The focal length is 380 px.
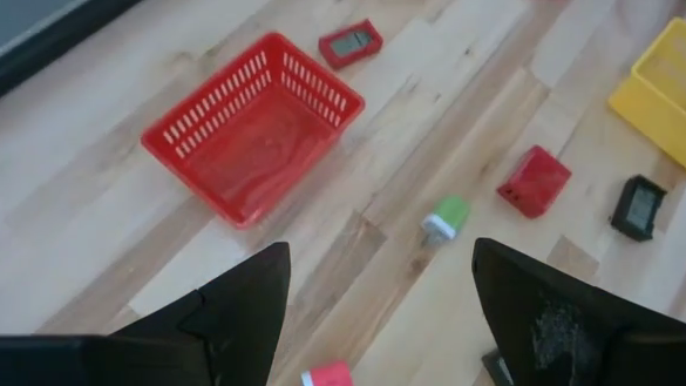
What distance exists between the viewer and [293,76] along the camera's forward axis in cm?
36.5

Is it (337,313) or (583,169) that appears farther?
(583,169)

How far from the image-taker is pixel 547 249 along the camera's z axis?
0.364 meters

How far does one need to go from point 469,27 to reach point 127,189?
16.11 inches

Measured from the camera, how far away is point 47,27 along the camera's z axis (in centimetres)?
37.3

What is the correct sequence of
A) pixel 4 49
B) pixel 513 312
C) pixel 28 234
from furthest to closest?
pixel 4 49 → pixel 28 234 → pixel 513 312

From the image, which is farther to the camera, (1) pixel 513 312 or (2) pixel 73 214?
(2) pixel 73 214

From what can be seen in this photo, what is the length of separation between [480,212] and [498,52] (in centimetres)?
20.3

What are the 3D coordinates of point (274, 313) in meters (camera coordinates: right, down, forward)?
(-0.016, 0.029, 0.090)

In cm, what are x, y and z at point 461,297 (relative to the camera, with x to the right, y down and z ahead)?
(10.8, 9.5, 34.2)

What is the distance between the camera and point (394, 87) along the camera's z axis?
1.337 feet

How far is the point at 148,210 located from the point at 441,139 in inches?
11.38

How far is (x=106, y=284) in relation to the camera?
1.037 ft

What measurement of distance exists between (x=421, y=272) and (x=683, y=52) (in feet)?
1.339

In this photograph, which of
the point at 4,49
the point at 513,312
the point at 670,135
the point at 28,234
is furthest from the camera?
the point at 670,135

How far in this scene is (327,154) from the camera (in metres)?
0.375

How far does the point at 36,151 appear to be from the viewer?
34.5 centimetres

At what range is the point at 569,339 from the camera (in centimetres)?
6.7

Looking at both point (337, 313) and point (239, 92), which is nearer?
point (337, 313)

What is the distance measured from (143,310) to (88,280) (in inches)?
2.06

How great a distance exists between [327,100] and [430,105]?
0.390 feet

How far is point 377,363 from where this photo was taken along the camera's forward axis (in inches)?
12.50

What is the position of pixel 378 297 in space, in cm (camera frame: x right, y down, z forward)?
(3.1, 9.2, 33.5)
